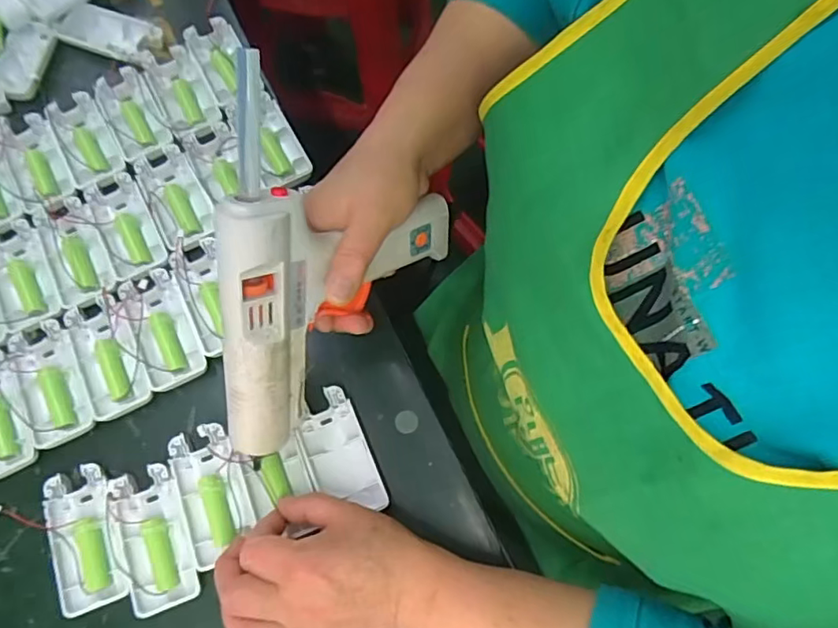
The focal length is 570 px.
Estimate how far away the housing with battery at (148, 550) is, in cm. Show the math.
Endpoints: (125, 475), (161, 612)
True size ~ 9.9 cm
Size in the image = sqrt((161 - 125)**2 + (612 - 475)**2) = 142 px
Distance = focal length * true size / size in the image = 570 * 9.9 / 142 = 39.7 cm
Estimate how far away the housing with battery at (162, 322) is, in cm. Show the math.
Endpoints: (139, 281), (185, 383)
True size ~ 8.7 cm
Size in the image = sqrt((185 - 139)**2 + (383 - 281)**2) = 112 px
Distance = focal length * true size / size in the image = 570 * 8.7 / 112 = 44.3 cm
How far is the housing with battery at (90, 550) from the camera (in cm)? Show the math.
Endpoints: (58, 473), (87, 613)
True size ~ 10.0 cm
Size in the image = sqrt((87 - 58)**2 + (613 - 473)**2) = 143 px
Distance = focal length * true size / size in the image = 570 * 10.0 / 143 = 39.9 cm
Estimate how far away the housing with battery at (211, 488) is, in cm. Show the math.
Endpoints: (175, 436), (211, 569)
True size ~ 9.8 cm
Size in the image = sqrt((211 - 175)**2 + (569 - 436)**2) = 138 px
Distance = focal length * true size / size in the image = 570 * 9.8 / 138 = 40.5 cm
